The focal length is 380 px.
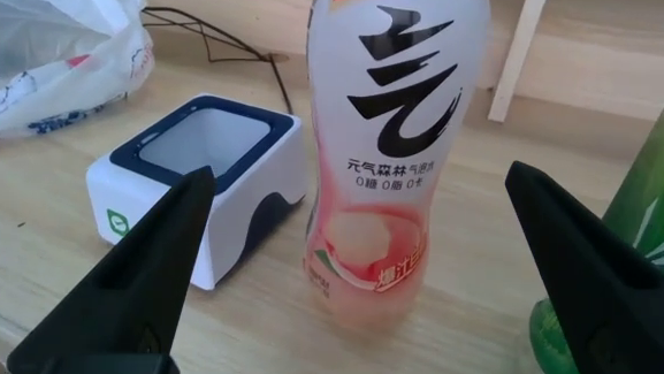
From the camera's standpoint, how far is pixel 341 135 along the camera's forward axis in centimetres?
13.9

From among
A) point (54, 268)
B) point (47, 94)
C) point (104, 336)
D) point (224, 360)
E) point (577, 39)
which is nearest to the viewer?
point (104, 336)

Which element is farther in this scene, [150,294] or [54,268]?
[54,268]

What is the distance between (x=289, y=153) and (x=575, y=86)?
41.2 cm

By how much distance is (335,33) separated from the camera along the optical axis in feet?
0.399

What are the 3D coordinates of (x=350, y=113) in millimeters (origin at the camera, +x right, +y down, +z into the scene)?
(6, -26, 132)

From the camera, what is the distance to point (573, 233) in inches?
3.65

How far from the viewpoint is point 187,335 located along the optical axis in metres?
0.196

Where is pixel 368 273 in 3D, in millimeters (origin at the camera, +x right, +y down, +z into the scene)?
(17, 40, 172)

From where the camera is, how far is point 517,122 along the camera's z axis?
428 mm

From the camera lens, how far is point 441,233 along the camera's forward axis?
269 mm

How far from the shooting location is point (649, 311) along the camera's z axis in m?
0.070

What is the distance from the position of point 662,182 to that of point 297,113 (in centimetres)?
35.5

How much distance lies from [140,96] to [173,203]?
410mm

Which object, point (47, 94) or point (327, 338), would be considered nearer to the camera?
point (327, 338)

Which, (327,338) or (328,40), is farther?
(327,338)

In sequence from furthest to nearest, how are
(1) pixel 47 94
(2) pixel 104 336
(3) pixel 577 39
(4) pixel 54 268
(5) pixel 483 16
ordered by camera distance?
1. (3) pixel 577 39
2. (1) pixel 47 94
3. (4) pixel 54 268
4. (5) pixel 483 16
5. (2) pixel 104 336

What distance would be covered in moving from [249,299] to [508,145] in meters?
0.301

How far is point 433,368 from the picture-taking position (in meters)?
0.187

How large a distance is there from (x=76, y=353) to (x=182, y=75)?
50.9cm

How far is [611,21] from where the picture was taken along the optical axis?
1.375ft

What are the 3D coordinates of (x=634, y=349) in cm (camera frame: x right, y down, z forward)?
(5.7, 3.1, 6.9)

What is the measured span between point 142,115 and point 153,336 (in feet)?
1.257
